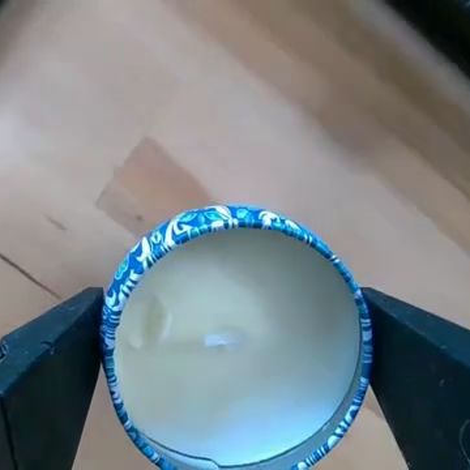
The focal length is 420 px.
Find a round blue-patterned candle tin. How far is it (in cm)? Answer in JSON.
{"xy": [236, 332], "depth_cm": 10.2}
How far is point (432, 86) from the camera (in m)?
0.119
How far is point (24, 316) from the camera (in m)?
0.125
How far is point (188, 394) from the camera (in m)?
0.101
